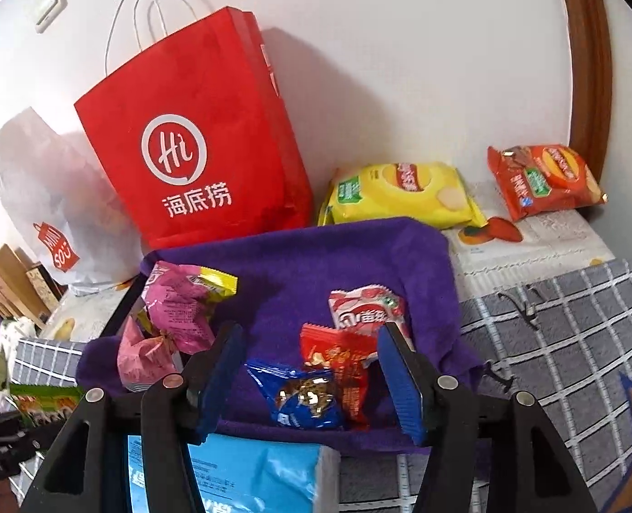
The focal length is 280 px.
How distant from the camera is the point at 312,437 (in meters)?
0.130

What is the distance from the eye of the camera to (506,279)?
8.41 inches

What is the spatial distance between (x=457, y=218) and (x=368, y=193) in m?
0.104

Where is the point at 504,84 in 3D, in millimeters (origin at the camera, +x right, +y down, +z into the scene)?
(261, -235, 266)

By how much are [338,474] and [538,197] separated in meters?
0.358

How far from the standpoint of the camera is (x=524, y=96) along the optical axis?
26.9 cm

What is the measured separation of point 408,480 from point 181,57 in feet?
1.207

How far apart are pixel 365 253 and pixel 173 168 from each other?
22.5 cm

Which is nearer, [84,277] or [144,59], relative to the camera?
[144,59]

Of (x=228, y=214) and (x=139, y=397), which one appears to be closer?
(x=139, y=397)

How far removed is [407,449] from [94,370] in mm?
287

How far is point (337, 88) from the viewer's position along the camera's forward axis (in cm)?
30.2

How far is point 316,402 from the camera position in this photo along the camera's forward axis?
0.470 feet

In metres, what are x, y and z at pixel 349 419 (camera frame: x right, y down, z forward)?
(0.021, 0.099, 0.150)

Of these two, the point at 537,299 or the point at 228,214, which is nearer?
the point at 537,299

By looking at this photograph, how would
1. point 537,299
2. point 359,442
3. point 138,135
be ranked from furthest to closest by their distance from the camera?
point 138,135 > point 537,299 > point 359,442

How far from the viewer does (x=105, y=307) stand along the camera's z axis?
32.6 centimetres

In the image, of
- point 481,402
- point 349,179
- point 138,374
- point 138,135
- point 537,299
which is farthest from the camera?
point 349,179

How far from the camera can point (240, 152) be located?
252mm

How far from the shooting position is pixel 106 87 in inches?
7.69

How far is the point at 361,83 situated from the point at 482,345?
312mm

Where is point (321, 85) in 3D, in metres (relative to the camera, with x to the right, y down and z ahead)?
(0.008, -0.211, 0.300)

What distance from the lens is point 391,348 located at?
0.095 meters
